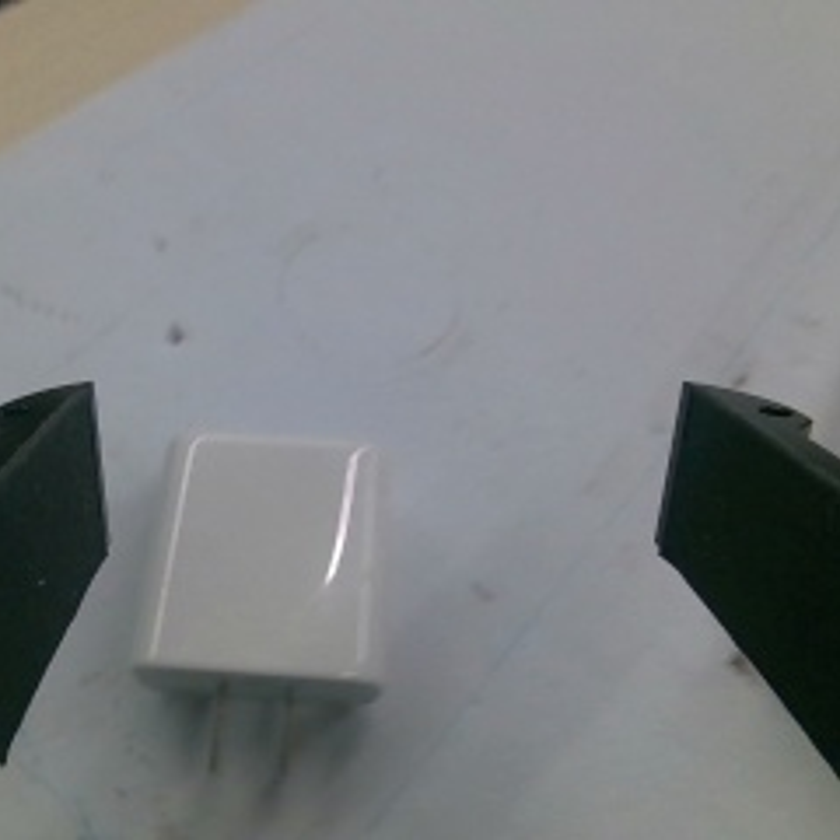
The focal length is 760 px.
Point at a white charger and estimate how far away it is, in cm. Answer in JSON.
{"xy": [260, 628], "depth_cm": 13.5}
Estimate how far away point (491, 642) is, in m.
0.149
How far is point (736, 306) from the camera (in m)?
0.198
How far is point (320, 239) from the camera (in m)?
0.202
